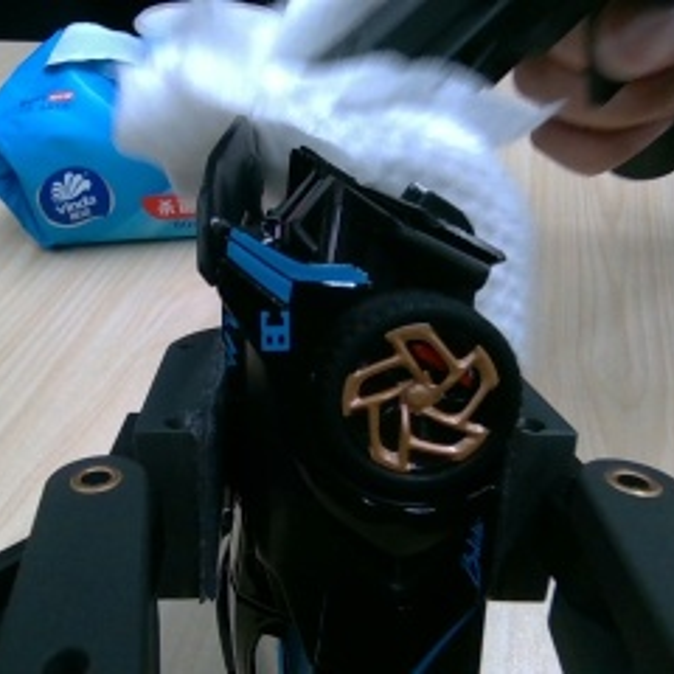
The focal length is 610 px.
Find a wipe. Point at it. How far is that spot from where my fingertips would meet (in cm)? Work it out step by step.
Where the fingertips would meet: at (324, 377), depth ≈ 11.4 cm
Wipe: at (88, 195), depth ≈ 28.1 cm
Ahead = object depth - fingertip depth = 28.1 - 11.4 = 16.7 cm
Right of the fingertips ≈ -9.5 cm
Down from the fingertips ≈ -7.3 cm
Straight-line distance = √(ahead² + right² + down²) = √(16.7² + (-9.5)² + (-7.3)²) = 20.6 cm
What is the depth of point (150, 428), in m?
0.07
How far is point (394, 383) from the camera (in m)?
0.07
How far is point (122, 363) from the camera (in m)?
0.25
